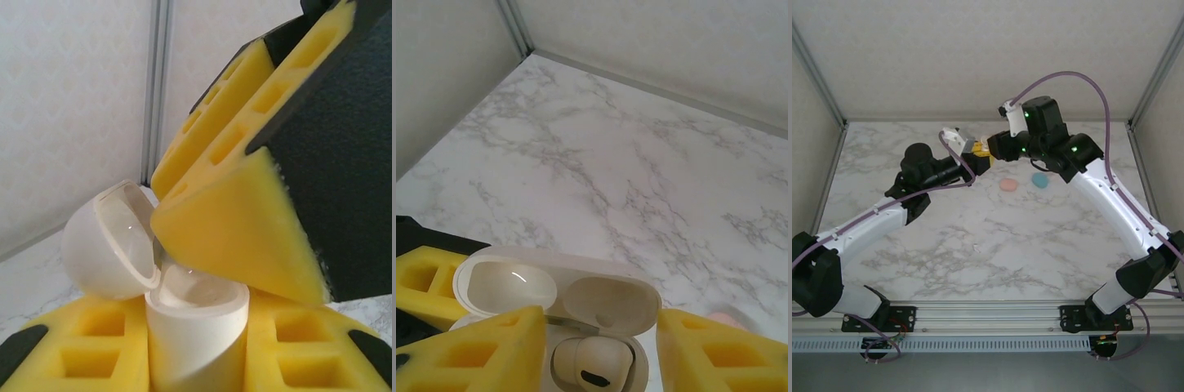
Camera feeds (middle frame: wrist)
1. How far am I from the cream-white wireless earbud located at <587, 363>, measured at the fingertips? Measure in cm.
Roughly 1.2 centimetres.
